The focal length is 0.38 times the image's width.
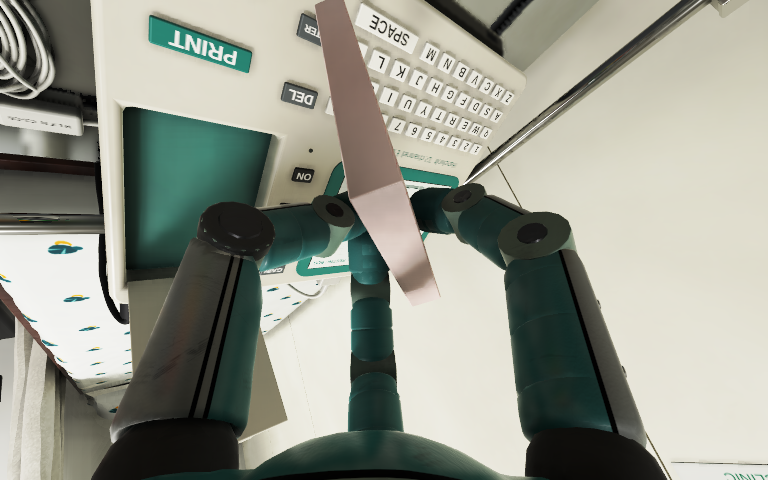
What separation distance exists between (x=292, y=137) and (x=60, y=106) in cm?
19.5

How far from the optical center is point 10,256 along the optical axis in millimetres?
396

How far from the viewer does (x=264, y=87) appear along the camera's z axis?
8.97 inches

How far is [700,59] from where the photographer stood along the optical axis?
15.05 inches

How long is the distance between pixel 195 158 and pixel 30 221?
150mm

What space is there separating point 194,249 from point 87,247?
1.701 ft

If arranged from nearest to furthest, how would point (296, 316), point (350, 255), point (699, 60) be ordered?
point (350, 255), point (699, 60), point (296, 316)

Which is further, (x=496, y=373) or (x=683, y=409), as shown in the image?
(x=496, y=373)

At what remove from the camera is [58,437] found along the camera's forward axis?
123.9cm

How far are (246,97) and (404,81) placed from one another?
14.2cm

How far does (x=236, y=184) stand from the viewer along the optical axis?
0.295m

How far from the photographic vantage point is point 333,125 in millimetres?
278

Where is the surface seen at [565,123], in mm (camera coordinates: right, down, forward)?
(295, -190, 498)

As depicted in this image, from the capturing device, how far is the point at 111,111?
19.1 cm

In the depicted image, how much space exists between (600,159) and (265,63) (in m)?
0.480

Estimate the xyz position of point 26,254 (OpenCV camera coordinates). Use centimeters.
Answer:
(-47.1, 1.9, 40.3)

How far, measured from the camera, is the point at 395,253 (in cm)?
11.0

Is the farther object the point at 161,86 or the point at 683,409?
the point at 683,409

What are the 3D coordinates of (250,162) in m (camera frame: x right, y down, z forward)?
(-0.125, -0.073, 0.288)

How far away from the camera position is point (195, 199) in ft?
0.930

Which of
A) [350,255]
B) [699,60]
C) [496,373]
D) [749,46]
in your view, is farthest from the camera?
[496,373]

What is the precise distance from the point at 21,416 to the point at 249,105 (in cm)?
153.6

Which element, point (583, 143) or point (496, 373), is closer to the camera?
point (583, 143)
